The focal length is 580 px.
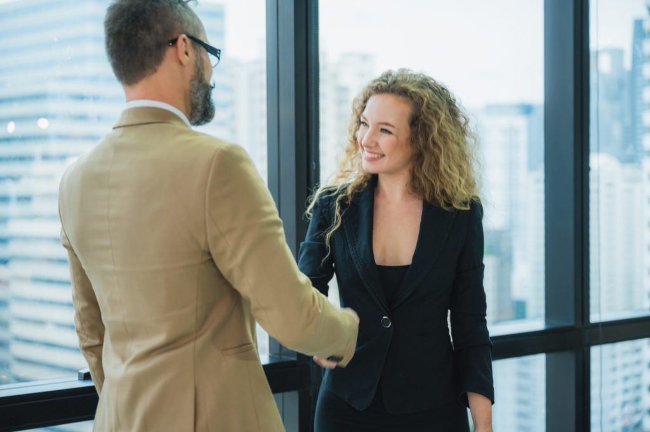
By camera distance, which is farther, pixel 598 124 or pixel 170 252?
pixel 598 124

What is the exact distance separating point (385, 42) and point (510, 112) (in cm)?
75

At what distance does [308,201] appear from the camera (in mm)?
2395

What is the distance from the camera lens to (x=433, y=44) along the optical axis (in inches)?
107

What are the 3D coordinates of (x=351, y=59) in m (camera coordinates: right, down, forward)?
(0.11, -0.68, 2.55)

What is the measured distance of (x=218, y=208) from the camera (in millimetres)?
1108

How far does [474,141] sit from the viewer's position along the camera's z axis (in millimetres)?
2068

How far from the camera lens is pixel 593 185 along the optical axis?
112 inches

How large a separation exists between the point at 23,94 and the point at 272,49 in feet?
3.14

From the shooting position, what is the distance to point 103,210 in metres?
1.16

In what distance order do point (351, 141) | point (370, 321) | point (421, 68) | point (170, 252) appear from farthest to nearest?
point (421, 68) > point (351, 141) > point (370, 321) > point (170, 252)

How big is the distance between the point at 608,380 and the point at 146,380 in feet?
8.37

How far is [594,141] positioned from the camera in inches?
112

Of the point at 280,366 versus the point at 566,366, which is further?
the point at 566,366

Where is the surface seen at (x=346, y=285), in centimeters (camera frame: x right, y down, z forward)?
(6, 21, 178)

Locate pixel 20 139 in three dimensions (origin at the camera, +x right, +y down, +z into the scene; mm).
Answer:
(-1041, -263, 2000)

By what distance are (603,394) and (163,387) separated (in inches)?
99.1

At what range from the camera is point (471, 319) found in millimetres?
1757

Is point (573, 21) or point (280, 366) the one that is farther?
point (573, 21)

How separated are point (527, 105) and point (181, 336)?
234 centimetres

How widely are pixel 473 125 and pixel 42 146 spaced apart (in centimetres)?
180

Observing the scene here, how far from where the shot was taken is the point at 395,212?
1855 mm

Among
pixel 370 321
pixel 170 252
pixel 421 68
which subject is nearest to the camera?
pixel 170 252
